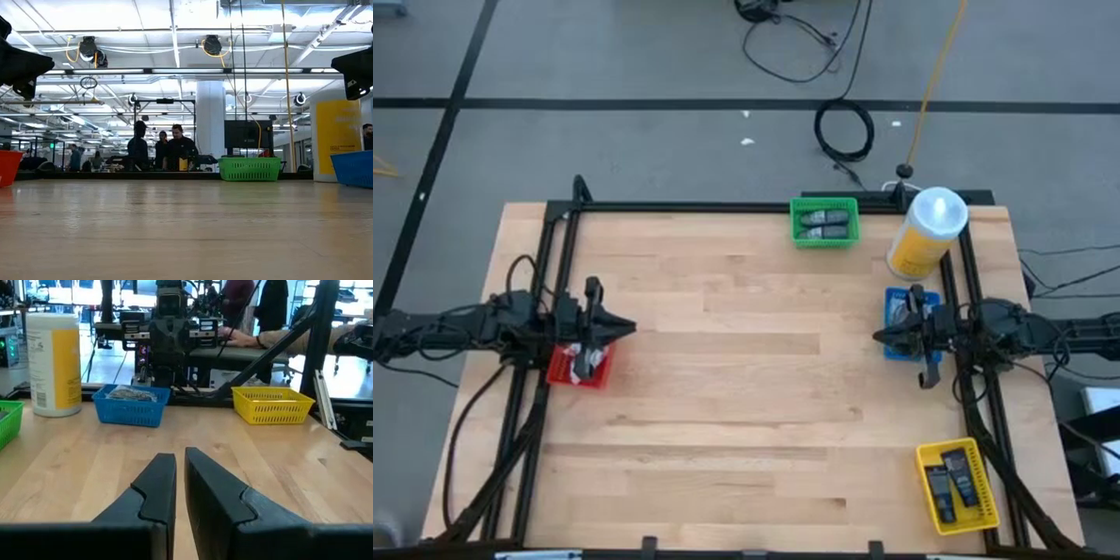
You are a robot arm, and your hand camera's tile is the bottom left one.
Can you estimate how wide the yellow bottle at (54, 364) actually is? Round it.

Something like 4 inches.

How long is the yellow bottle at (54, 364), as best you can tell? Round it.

Best guess, 8 inches.

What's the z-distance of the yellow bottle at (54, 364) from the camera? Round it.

24 inches from the camera.

